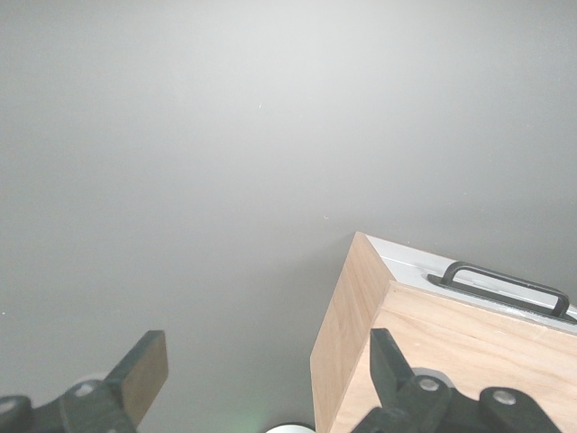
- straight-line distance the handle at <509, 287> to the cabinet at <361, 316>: 21.2 cm
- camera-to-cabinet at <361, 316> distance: 44.2 cm
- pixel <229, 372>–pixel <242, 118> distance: 46.2 cm
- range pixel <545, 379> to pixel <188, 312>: 53.3 cm
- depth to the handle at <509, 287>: 47.2 cm
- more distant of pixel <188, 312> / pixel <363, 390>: Pixel <188, 312>
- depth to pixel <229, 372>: 65.9 cm
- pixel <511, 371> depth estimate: 41.2 cm
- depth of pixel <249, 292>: 61.6 cm
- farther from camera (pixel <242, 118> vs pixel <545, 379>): Pixel <242, 118>
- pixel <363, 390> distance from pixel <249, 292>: 26.4 cm
